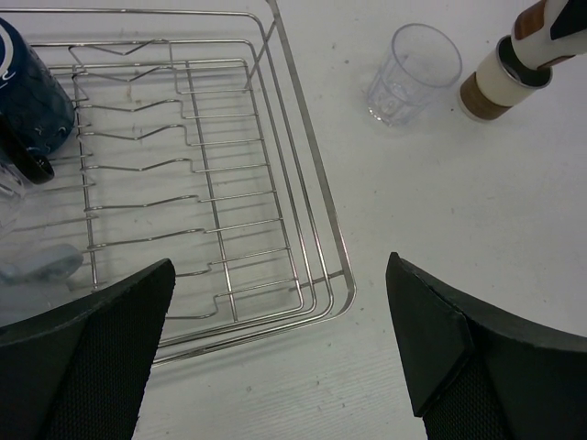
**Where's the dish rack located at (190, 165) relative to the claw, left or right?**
Left.

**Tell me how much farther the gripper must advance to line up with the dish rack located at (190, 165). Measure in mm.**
213 mm.

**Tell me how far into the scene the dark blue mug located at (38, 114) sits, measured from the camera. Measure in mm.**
278 mm.

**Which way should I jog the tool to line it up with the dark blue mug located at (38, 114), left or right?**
Left.

